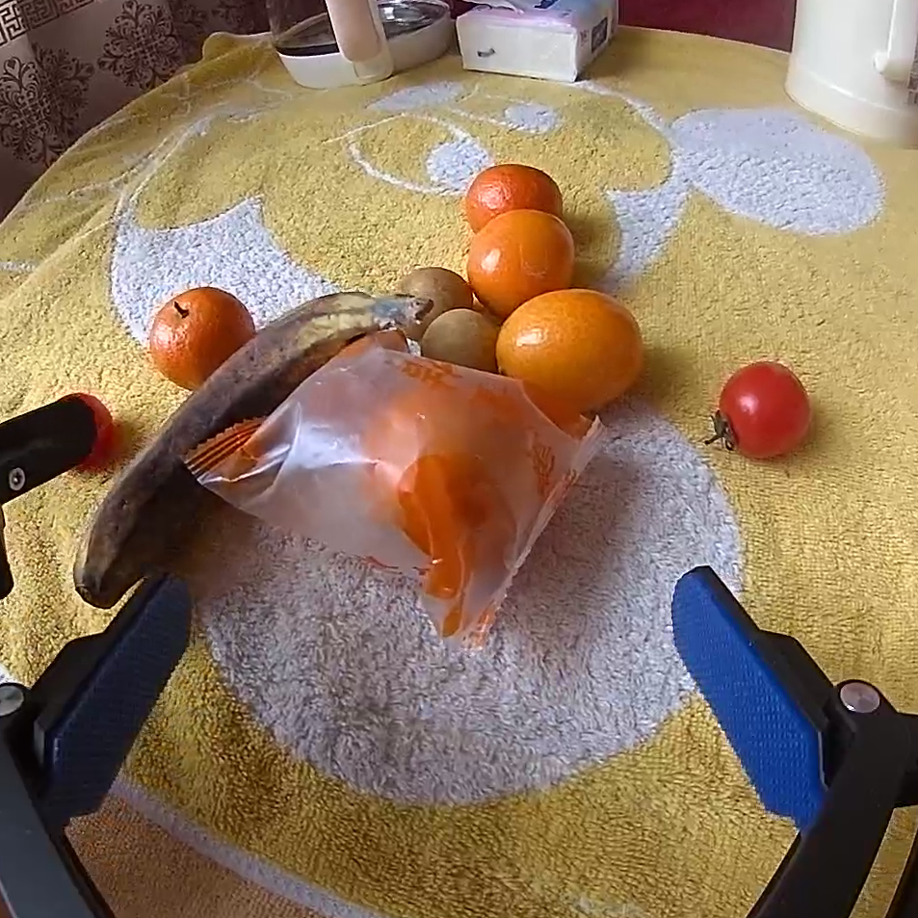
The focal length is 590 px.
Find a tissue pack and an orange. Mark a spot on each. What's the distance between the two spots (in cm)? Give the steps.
Tissue pack: at (541, 26), depth ≈ 34.2 cm
Orange: at (520, 256), depth ≈ 19.5 cm
Gap across the image ≈ 21.8 cm
Depth gap = 34.2 - 19.5 = 14.7 cm
Distance = √(gap across the image² + depth gap²) = √(21.8² + 14.7²) = 26.3 cm
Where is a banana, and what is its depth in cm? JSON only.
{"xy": [151, 509], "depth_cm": 14.3}
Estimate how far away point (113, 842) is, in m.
0.105
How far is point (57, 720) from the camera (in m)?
0.061
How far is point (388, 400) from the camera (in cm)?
13.4
